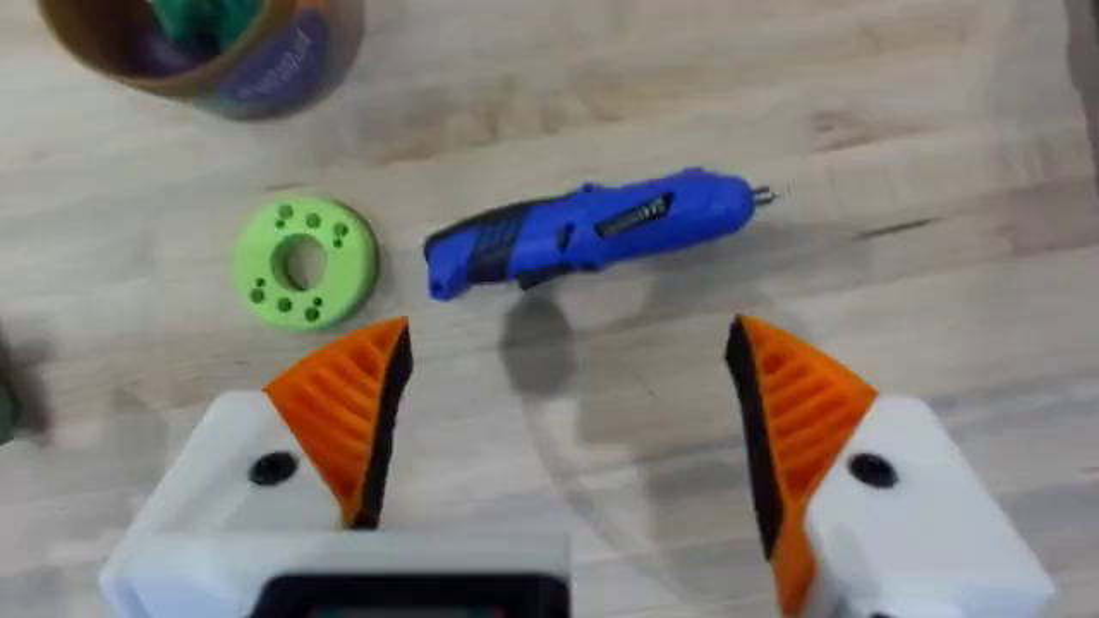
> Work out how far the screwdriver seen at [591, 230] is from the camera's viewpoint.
~35 centimetres
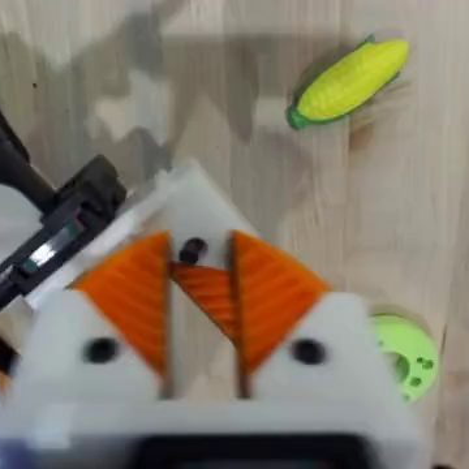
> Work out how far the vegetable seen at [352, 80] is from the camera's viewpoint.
~32 centimetres
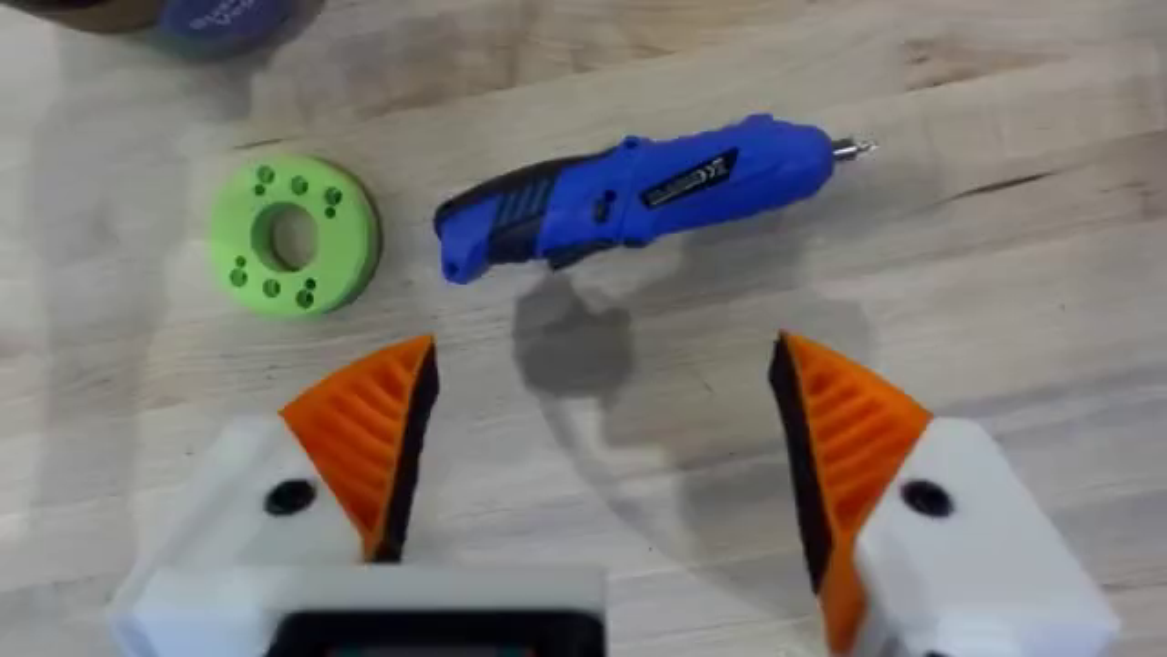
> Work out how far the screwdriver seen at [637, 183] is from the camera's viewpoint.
~30 centimetres
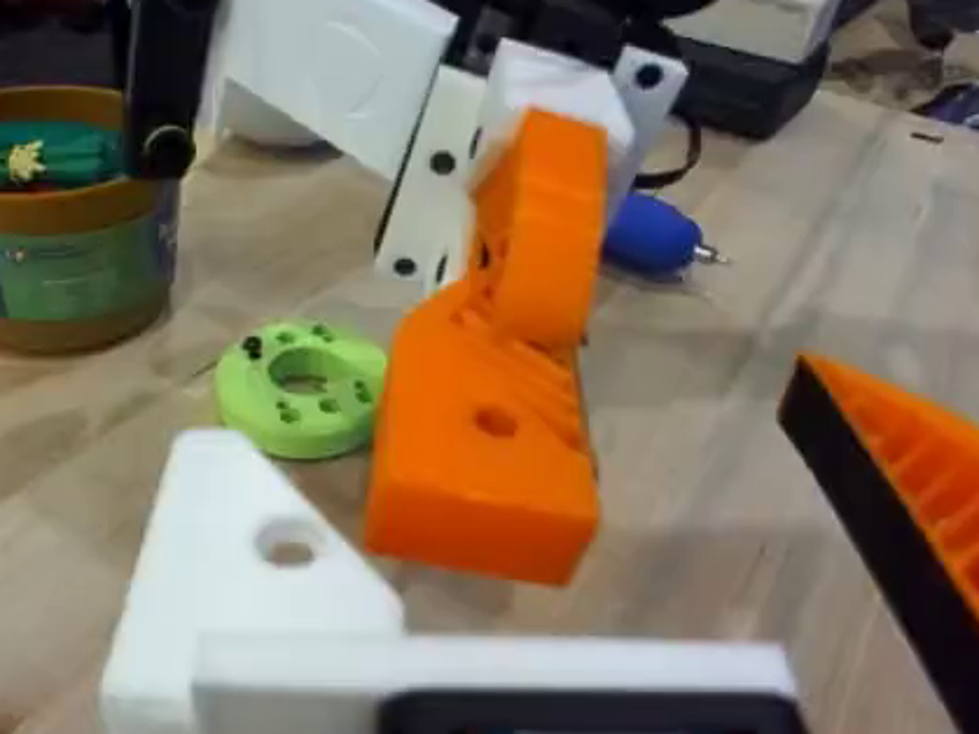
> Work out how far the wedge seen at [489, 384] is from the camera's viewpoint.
~16 centimetres
